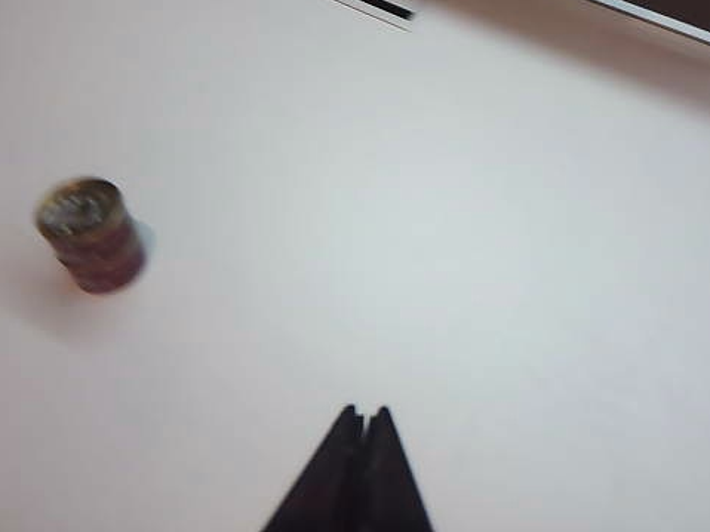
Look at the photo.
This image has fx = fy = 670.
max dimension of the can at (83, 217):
87 millimetres
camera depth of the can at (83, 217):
451 millimetres
